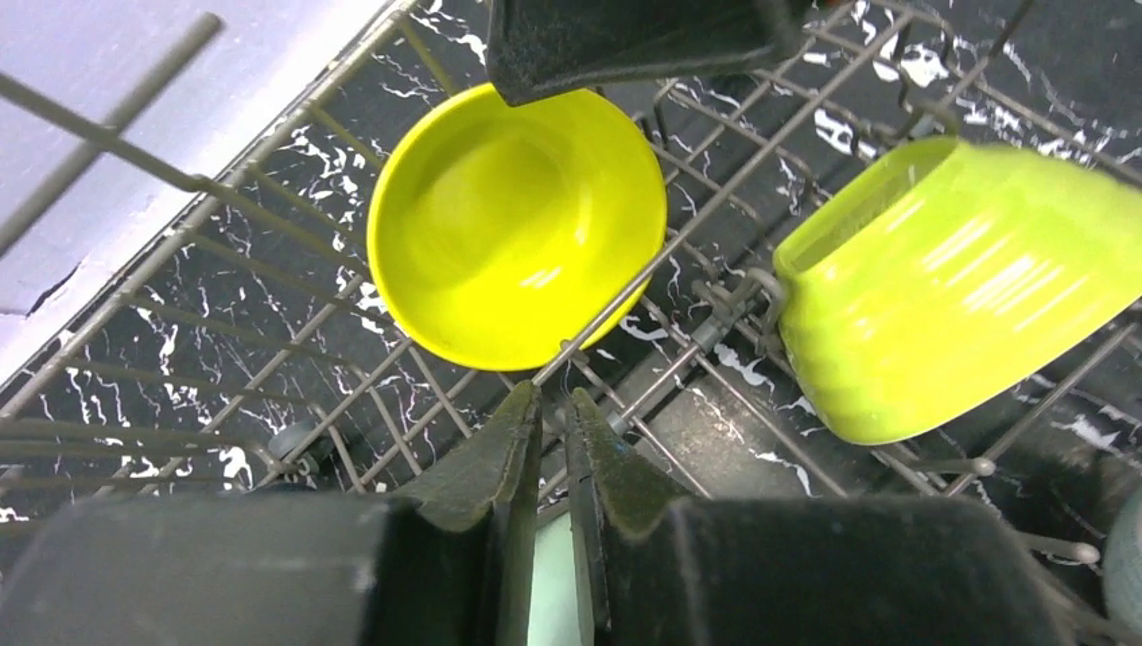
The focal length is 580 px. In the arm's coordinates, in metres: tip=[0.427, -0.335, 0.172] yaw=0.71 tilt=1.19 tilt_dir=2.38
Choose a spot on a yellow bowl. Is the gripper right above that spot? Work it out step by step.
Yellow bowl: pixel (517, 209)
Spot straight below the gripper: (627, 451)
Gap right in the picture ≈ -0.030 m
Gap up in the picture ≈ 0.089 m
Picture right, in the arm's axes = (cos(yaw), sin(yaw)) = (cos(0.71), sin(0.71)) = (0.758, 0.652)
Picture up, in the arm's axes = (-sin(yaw), cos(yaw)) = (-0.652, 0.758)
Move = gap right × picture right + gap up × picture up = -0.030 × (0.758, 0.652) + 0.089 × (-0.652, 0.758) = (-0.081, 0.048) m
Goal = tip + move = (0.427, -0.335) + (-0.081, 0.048) = (0.346, -0.287) m
Distance to move = √((-0.081)² + 0.048²) = 0.094 m
Lined up (within 0.02 m)? 0.094 ≥ 0.02, so no
